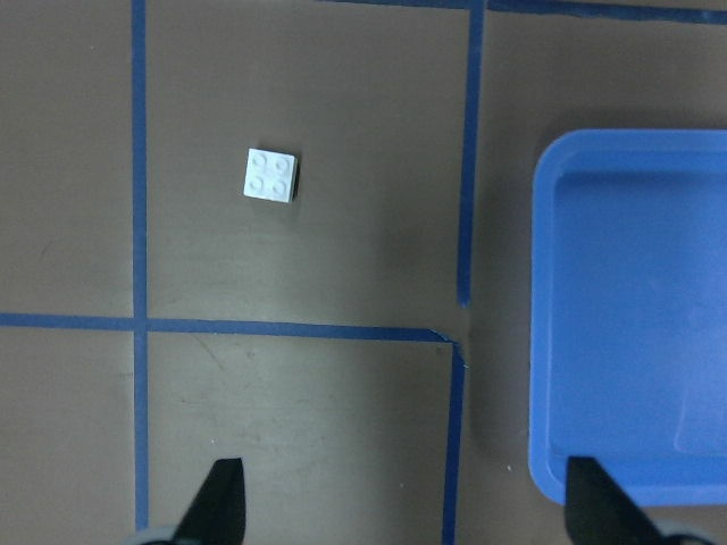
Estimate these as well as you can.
The spot at pixel (24, 414) is how far from the camera? 40.2 centimetres
distance the spot at pixel (40, 23) and the spot at pixel (534, 291) 39.4 centimetres
If I drew a straight line from the spot at pixel (319, 206) to the spot at pixel (255, 518), how long would it be? 25.0 centimetres
quick q: the spot at pixel (40, 23) under 50 centimetres from the cam? yep
Please compute the straight-line distance between the spot at pixel (24, 414) and the spot at pixel (240, 293). 19.2 centimetres
i need the depth for the spot at pixel (240, 293) 39.4 centimetres
